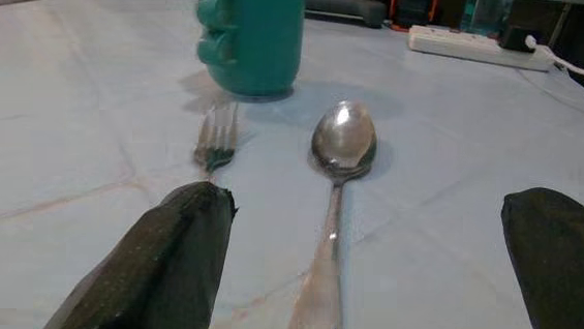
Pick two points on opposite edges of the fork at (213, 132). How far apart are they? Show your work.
Physical span ≈ 2.6 cm
Edges: (199, 129), (237, 138)
Span in pixels = sqrt((237 - 199)^2 + (138 - 129)^2) = 39 px
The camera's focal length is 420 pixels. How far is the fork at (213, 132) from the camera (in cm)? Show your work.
Distance from the camera = focal length * physical span / span in pixels = 420 * 2.6 / 39 = 28.0 cm
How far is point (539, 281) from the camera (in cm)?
8.5
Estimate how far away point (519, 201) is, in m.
0.095
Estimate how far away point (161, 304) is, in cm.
6.3
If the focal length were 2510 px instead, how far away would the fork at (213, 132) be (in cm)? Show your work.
Distance from the camera = focal length * physical span / span in pixels = 2510 * 2.6 / 39 = 167.3 cm
